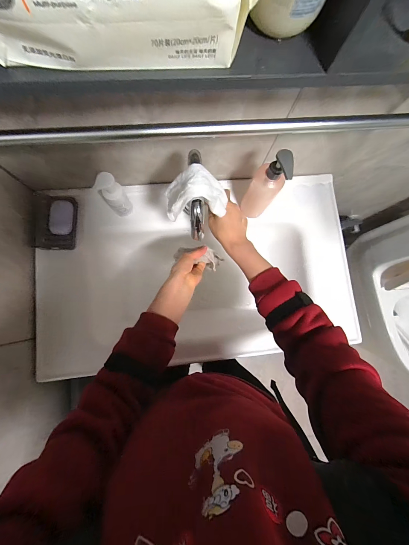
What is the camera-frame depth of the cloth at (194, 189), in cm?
40.8
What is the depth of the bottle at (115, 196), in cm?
55.4
